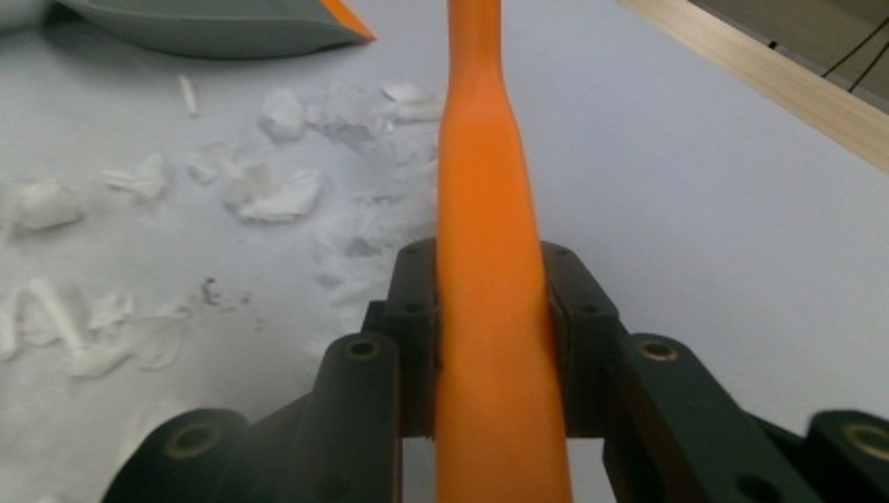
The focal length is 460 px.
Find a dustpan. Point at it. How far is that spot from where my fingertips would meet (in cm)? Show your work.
Where the fingertips would meet: at (479, 277), depth ≈ 11.2 cm
Dustpan: at (210, 26), depth ≈ 21.7 cm
Forward = object depth − fingertip depth = 21.7 − 11.2 = 10.5 cm
Right of the fingertips ≈ -12.0 cm
Down from the fingertips ≈ -11.4 cm
Distance = √(forward² + right² + down²) = √(10.5² + (-12.0)² + (-11.4)²) = 19.6 cm
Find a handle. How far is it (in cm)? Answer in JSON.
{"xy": [487, 210], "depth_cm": 8.6}
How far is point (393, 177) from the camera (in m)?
0.202
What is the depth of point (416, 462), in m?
0.130
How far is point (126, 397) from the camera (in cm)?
13.9
